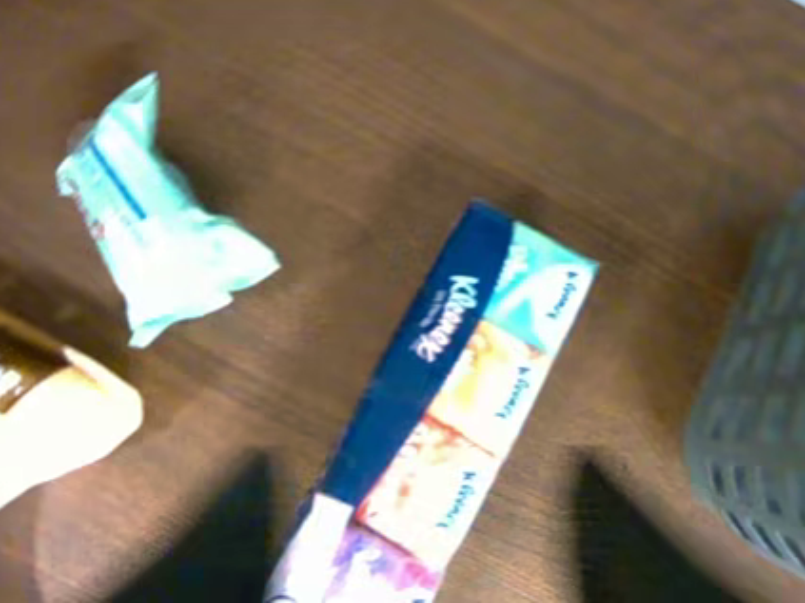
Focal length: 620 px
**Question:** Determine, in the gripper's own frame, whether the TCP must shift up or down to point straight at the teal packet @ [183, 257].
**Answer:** down

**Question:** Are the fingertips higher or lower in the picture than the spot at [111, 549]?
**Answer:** higher

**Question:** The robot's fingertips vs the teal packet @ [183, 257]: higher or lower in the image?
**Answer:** lower

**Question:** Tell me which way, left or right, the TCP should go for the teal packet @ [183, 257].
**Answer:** left

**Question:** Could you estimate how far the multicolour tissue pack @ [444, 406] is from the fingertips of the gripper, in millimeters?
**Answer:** ~192 mm

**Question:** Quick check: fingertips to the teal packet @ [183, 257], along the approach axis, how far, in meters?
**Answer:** ~0.187 m

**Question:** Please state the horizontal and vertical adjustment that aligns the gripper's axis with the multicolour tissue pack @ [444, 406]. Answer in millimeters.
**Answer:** left by 1 mm, down by 113 mm

